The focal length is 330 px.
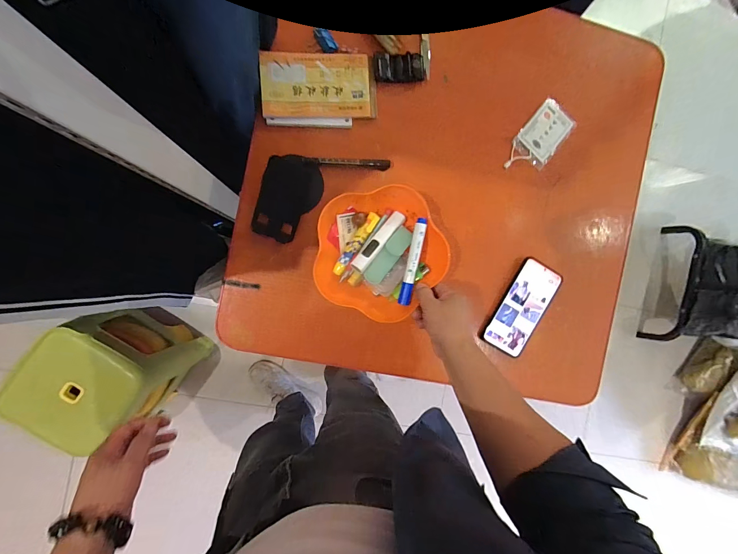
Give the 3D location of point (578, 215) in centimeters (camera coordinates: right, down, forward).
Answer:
(37.0, -10.9, 58.6)

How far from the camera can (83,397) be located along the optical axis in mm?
790

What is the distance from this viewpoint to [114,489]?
34.8 centimetres

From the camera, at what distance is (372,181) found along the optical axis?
538mm

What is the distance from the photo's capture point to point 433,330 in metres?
0.436

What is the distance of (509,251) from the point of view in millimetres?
573

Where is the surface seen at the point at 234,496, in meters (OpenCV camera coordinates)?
(-0.212, 0.345, 0.522)

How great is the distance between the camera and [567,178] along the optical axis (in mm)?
585

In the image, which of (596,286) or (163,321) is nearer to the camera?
(596,286)

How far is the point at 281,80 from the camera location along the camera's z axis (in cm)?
50.1

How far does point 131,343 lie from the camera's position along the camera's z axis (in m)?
0.873

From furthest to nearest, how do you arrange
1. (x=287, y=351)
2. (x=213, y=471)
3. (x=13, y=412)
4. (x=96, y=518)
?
(x=213, y=471), (x=13, y=412), (x=287, y=351), (x=96, y=518)

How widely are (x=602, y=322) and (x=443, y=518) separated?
1.740ft

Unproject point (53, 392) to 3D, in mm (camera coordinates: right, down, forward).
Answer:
(-739, 270, 780)

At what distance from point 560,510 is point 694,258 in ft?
4.648

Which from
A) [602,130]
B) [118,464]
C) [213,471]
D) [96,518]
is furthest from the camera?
[213,471]

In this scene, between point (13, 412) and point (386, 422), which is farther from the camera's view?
point (13, 412)

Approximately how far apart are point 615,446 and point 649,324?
52.1 cm

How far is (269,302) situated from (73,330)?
1.970 feet

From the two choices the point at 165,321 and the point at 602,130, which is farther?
the point at 165,321

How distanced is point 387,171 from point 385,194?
6.1 centimetres

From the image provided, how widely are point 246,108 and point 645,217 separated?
1.706m

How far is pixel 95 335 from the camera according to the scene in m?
0.797
